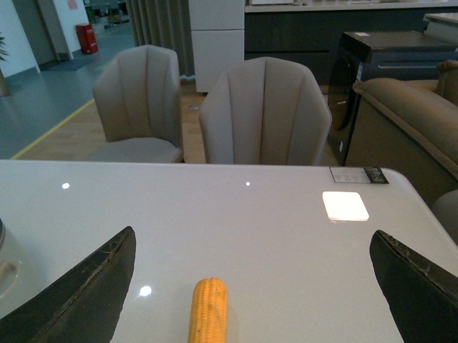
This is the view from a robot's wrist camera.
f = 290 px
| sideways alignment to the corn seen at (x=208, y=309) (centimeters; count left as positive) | 3.6 |
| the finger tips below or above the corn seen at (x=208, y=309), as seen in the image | above |
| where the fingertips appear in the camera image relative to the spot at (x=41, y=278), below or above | above |
